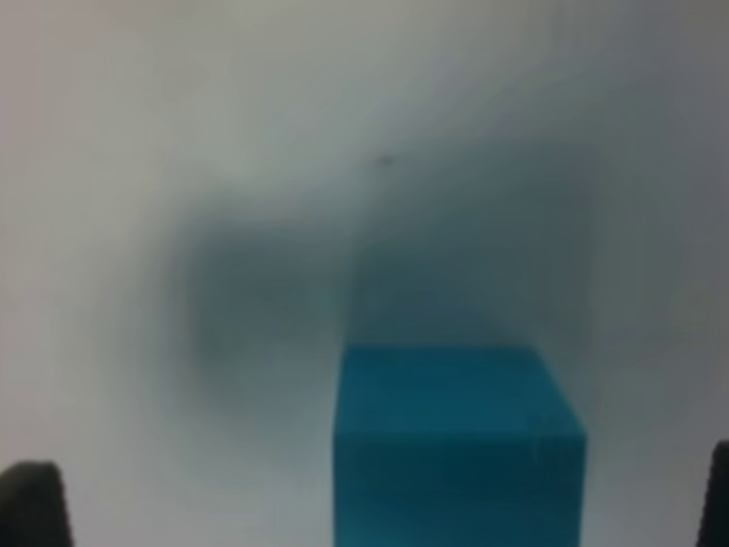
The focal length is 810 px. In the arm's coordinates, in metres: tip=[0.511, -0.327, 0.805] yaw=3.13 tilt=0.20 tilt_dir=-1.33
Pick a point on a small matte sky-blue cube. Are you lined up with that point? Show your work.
Small matte sky-blue cube: at (456, 474)
Going straight down, the gripper lands at: (367, 467)
Offset right in the image ~ 0.014 m
Offset up in the image ~ -0.002 m
Image right, in the arm's axes = (cos(yaw), sin(yaw)) = (cos(3.13), sin(3.13)) = (-1.000, 0.012)
Image up, in the arm's axes = (-sin(yaw), cos(yaw)) = (-0.012, -1.000)
Move = offset right * image right + offset up * image up = 0.014 * (-1.000, 0.012) + (-0.002) * (-0.012, -1.000) = (-0.014, 0.002) m
Target = tip + move = (0.511, -0.327) + (-0.014, 0.002) = (0.497, -0.325) m
Distance to move = sqrt((-0.014)**2 + 0.002**2) = 0.014 m
Lined up (within 0.02 m)? 0.014 < 0.02, so yes
